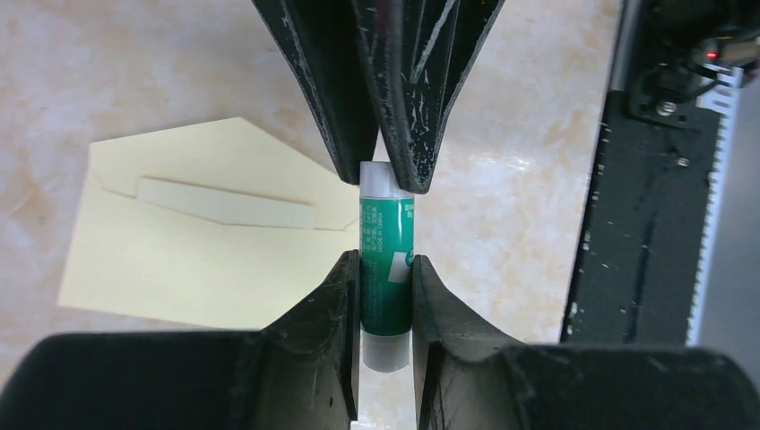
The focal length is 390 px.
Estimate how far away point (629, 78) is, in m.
0.358
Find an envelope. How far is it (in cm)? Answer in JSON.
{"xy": [217, 219], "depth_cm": 31.1}
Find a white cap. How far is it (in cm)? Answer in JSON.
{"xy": [386, 348], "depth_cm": 13.3}
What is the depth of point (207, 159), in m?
0.312
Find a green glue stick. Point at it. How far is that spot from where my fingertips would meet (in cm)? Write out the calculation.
Where the fingertips would meet: pixel (386, 265), depth ≈ 14.9 cm
Green glue stick: pixel (386, 221), depth ≈ 12.8 cm
Ahead = object depth − fingertip depth = 12.8 − 14.9 = -2.1 cm
Right of the fingertips ≈ 0.0 cm
Down from the fingertips ≈ -1.7 cm
Total distance = √(ahead² + right² + down²) = √((-2.1)² + 0.0² + (-1.7)²) = 2.7 cm
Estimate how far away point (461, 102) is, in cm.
34.3
